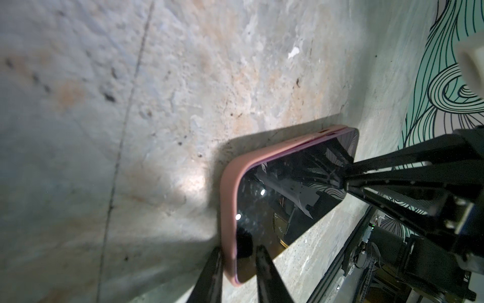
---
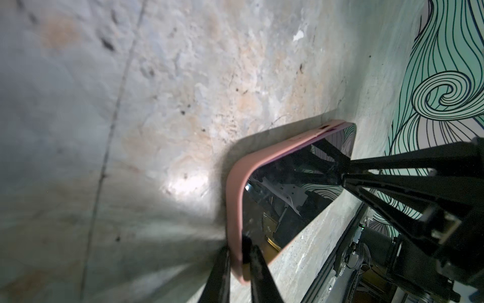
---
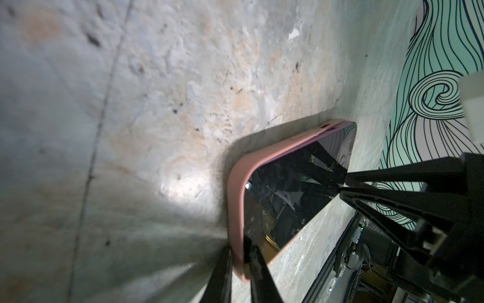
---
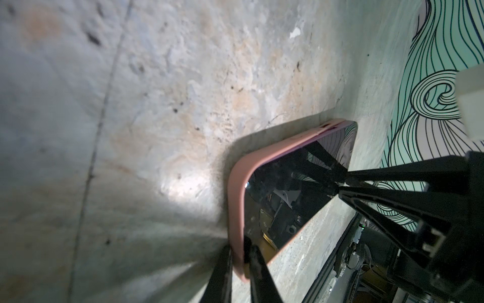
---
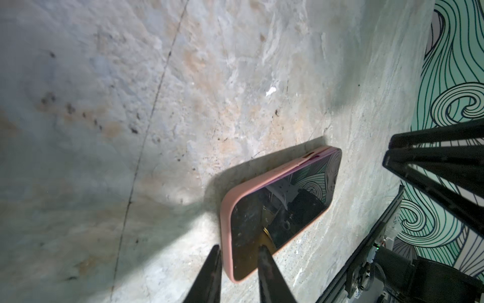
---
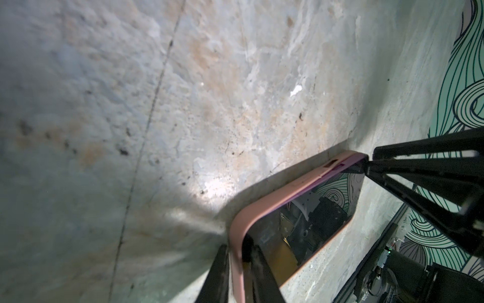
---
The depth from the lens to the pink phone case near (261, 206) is 4 in.
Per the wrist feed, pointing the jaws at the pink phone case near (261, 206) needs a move up.
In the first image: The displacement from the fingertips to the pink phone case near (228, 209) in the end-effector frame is 0 in left, 1 in up and 0 in forward.
